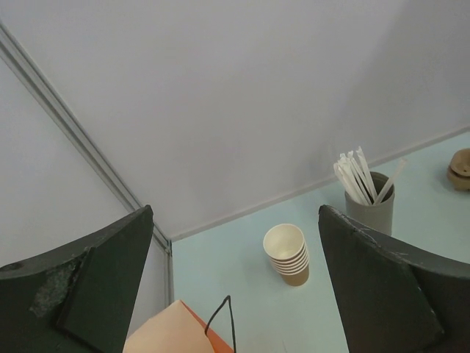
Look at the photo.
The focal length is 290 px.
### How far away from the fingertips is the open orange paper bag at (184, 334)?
42.0 centimeters.

